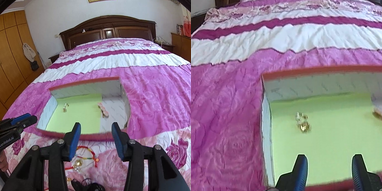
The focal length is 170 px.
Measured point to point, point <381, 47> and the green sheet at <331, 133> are 0.439m apart.
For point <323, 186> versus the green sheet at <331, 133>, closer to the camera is point <323, 186>.
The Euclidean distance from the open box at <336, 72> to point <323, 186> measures 0.173m.
